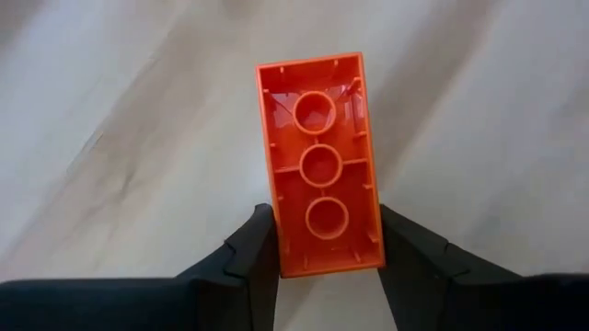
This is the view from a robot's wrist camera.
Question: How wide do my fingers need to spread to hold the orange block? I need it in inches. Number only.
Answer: 1.2

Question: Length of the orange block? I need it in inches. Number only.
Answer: 2.4

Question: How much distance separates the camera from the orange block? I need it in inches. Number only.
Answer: 3.7

